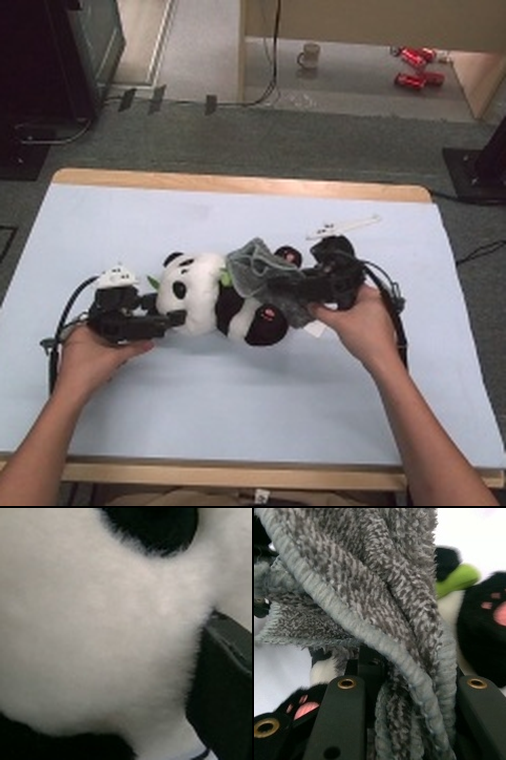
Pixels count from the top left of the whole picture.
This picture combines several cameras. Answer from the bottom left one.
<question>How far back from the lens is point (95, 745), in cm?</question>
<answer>About 9.0 centimeters from the camera.</answer>
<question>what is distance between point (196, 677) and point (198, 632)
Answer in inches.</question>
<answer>Straight line: 0.4 inches.</answer>
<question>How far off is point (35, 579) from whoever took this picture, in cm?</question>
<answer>7.6 centimeters, roughly.</answer>
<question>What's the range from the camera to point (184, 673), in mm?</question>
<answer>92 millimeters.</answer>
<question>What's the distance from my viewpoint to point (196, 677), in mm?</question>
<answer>Approximately 92 millimeters.</answer>
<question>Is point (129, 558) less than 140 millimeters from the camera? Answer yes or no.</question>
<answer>Yes.</answer>
